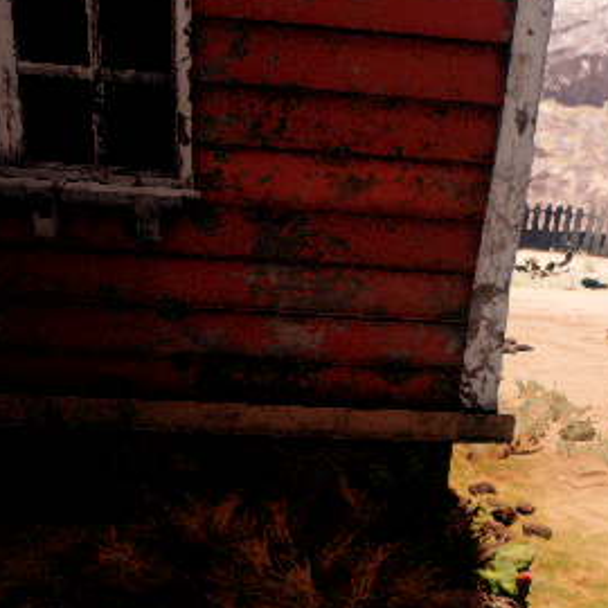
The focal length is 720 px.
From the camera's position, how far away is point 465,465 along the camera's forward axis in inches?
170

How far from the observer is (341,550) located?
104 inches

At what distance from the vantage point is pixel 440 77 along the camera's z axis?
118 inches

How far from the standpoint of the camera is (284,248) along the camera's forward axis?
309 cm

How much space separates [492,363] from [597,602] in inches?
44.7

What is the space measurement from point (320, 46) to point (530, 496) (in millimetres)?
2537

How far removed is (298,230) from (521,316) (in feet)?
22.4

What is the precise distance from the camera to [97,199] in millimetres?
3002

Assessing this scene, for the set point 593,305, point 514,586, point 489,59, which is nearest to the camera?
point 514,586

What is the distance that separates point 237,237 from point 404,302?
29.4 inches

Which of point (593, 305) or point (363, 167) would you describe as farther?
point (593, 305)

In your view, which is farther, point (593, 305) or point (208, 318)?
point (593, 305)

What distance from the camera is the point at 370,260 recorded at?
3105 millimetres

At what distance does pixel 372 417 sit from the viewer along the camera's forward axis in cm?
313

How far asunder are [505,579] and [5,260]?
2.37 metres

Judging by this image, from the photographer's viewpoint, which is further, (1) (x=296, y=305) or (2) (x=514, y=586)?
(1) (x=296, y=305)

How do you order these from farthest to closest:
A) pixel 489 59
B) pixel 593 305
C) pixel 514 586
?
pixel 593 305 > pixel 489 59 > pixel 514 586

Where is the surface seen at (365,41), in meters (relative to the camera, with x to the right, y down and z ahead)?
(0.25, -0.95, 2.98)

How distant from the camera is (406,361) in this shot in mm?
3186

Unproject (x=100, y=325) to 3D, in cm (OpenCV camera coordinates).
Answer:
(-85, 12, 315)

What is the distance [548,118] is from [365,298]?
2388cm

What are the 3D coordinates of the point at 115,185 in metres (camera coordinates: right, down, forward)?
(-0.70, -0.42, 2.95)

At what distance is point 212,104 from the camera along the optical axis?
3.01 m
